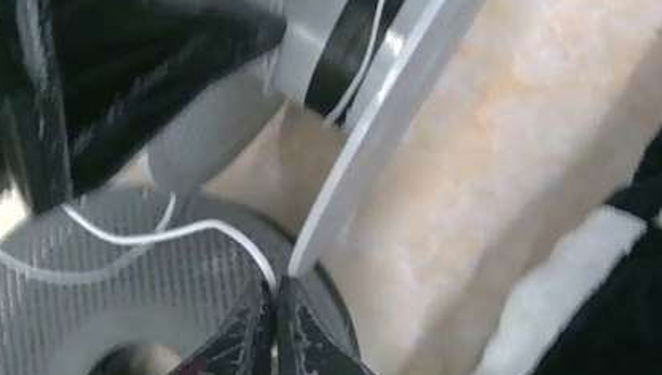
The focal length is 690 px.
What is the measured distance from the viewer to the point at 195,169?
0.279 metres

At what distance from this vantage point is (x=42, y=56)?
0.122 m

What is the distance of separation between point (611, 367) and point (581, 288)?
53 millimetres

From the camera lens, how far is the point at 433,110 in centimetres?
37.6

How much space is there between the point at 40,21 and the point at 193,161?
0.508 feet

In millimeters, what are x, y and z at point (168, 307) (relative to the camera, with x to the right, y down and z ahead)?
(-74, 54, 307)

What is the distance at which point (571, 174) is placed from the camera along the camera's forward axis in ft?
1.209

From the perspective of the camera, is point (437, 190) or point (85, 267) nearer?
point (85, 267)

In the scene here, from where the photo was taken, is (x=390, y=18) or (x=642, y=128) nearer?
(x=390, y=18)

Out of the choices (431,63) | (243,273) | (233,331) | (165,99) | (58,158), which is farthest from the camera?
(243,273)

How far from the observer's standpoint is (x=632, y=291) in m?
0.258

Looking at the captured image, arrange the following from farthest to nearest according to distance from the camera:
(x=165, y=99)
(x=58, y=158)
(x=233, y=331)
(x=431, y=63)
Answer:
(x=431, y=63) > (x=165, y=99) > (x=58, y=158) > (x=233, y=331)

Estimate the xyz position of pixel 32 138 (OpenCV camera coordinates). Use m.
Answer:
(-0.060, -0.010, 0.135)

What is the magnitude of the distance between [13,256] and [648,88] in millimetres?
330

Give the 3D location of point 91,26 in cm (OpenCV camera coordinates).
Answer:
(-5.0, -3.3, 14.1)

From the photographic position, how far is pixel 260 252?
0.305 metres

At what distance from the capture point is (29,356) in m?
0.309

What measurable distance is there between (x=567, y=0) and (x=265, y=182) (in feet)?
0.622

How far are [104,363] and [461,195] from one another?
199mm

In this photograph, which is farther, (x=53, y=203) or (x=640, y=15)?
(x=640, y=15)

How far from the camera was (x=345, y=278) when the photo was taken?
0.369m

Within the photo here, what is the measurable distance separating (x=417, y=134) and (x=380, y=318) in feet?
0.328

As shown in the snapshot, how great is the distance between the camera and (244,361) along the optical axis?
0.096m
